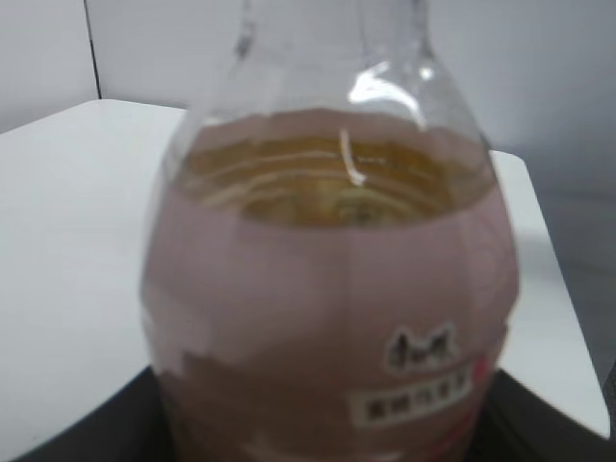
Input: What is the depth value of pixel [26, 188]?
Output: Depth: 374 mm.
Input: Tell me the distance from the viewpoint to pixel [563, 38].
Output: Around 421 mm.
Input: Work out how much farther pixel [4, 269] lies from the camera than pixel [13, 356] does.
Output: Just about 56 mm.
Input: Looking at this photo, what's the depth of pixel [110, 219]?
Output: Maybe 348 mm.
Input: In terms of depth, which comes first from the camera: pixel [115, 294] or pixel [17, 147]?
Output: Pixel [115, 294] is closer.
